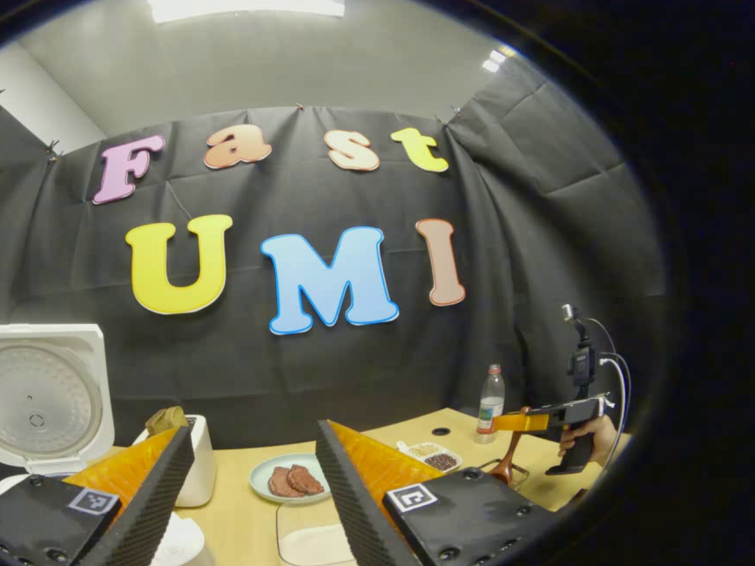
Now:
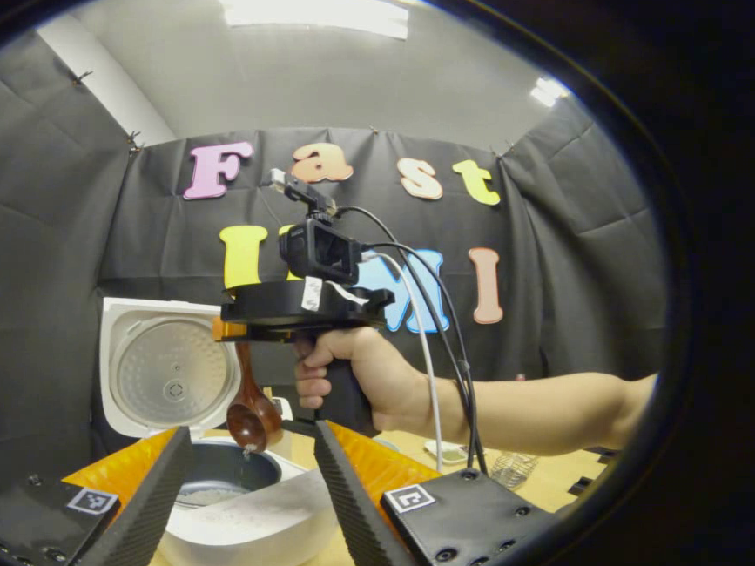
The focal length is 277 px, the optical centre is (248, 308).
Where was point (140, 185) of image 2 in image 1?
[54, 195]
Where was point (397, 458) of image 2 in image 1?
on the gripper
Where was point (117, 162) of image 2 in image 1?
[34, 175]
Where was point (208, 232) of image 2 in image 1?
[116, 237]
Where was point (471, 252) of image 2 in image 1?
[419, 224]
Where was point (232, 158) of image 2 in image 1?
[142, 154]
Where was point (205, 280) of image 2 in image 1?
[114, 290]
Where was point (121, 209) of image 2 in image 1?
[36, 223]
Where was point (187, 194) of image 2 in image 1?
[96, 199]
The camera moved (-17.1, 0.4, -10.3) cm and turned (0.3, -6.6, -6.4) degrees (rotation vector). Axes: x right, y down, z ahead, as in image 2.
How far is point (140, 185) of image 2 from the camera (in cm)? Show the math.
In image 1: (54, 195)
Lens distortion: too large to triangulate
Depth by eye ≈ 107.0 cm
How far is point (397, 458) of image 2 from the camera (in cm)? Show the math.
In image 1: it moves with the camera, so can't triangulate
Depth by eye ≈ 9.2 cm
